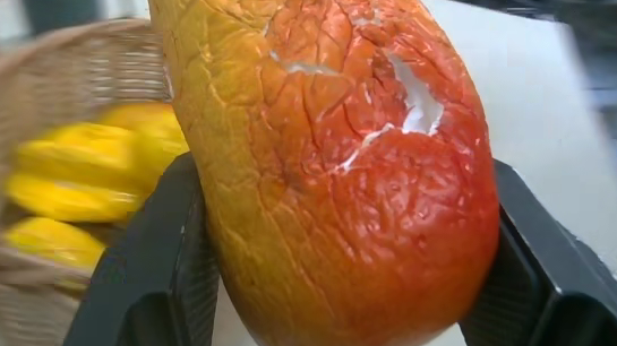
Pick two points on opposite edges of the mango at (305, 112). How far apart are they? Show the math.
Actual span ≈ 4.5 cm
Opposite edges: (189, 145), (465, 68)
Span in the image = √((465 - 189)² + (145 - 68)²) = 287 px
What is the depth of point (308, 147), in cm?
6.1
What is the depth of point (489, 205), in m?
0.063
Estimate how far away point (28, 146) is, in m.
0.249
